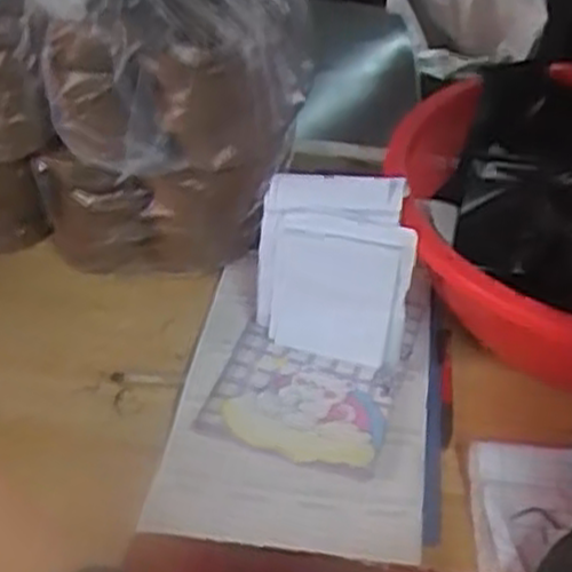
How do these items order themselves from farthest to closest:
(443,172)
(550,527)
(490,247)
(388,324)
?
(443,172)
(490,247)
(388,324)
(550,527)

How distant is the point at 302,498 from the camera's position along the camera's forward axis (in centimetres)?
68.0

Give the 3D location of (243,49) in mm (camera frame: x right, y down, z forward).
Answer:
(-37, -203, 777)

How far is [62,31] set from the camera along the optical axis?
0.762m

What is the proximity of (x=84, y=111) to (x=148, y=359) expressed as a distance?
0.218 m

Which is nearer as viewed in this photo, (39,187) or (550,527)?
(550,527)

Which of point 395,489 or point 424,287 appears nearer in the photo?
point 395,489

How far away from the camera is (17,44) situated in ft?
2.535

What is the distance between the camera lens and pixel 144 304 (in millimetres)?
828

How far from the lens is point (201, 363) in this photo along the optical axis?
77.4 centimetres

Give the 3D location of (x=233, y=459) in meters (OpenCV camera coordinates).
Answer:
(-0.040, 0.133, 0.699)

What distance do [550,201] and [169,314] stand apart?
0.354 m

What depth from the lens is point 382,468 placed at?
70.1 cm

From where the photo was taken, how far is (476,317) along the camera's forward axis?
0.728 metres

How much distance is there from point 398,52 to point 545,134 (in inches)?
28.09

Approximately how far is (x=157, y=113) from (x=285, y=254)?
17.7 centimetres

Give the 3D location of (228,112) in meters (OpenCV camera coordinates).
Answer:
(-0.050, -0.149, 0.776)

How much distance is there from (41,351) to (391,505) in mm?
341

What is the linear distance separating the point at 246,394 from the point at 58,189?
26.2 cm

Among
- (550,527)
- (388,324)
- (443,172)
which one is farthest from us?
(443,172)

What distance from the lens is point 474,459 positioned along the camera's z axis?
68.0 centimetres

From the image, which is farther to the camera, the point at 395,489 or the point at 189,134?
the point at 189,134

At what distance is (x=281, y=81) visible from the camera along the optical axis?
80.1 centimetres
